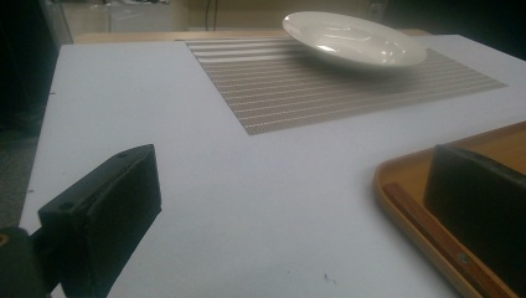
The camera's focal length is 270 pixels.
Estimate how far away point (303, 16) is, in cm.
45.1
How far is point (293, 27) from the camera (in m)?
0.407
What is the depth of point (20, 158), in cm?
103.2
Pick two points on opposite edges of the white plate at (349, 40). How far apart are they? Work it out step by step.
Actual size ≈ 20.5 cm
Edge pixels: (284, 27), (425, 56)
Size in pixels = √((425 - 284)² + (56 - 27)²) = 144 px
